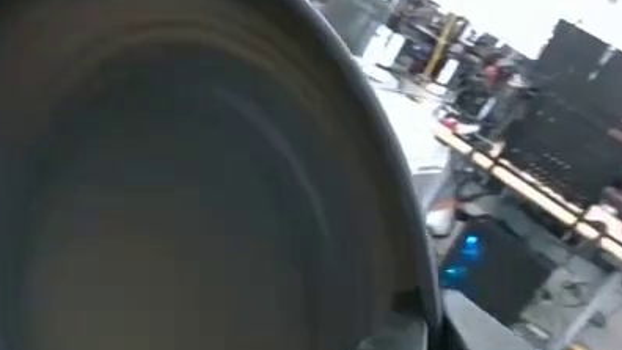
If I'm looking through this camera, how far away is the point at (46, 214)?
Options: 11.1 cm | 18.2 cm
18.2 cm
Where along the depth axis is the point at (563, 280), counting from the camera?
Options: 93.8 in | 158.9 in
93.8 in
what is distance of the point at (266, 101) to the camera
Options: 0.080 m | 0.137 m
0.137 m
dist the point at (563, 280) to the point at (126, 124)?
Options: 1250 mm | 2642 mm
2642 mm
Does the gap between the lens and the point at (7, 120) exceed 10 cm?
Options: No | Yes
Yes
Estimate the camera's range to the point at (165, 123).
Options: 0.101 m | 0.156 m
0.156 m
